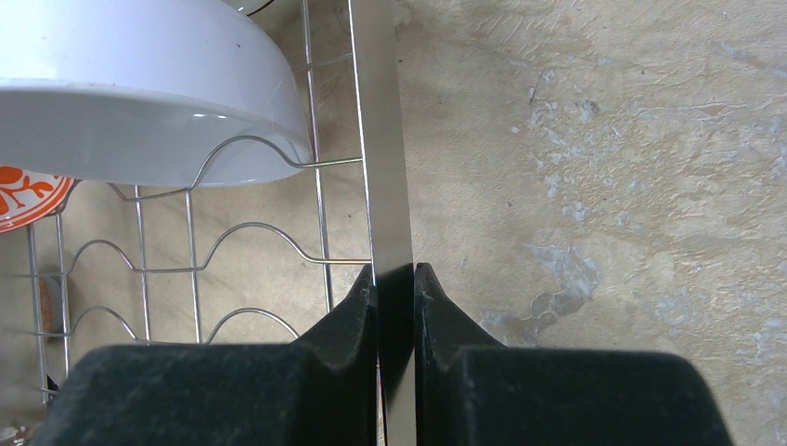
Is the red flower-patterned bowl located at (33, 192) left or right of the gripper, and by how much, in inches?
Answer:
Left 8.7 inches.
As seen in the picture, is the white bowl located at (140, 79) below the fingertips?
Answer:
No.
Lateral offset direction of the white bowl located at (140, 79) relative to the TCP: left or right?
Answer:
Left.
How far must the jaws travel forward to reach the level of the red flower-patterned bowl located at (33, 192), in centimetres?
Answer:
Around 8.7 centimetres.
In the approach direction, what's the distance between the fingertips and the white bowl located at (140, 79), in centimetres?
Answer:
Around 1.1 centimetres.
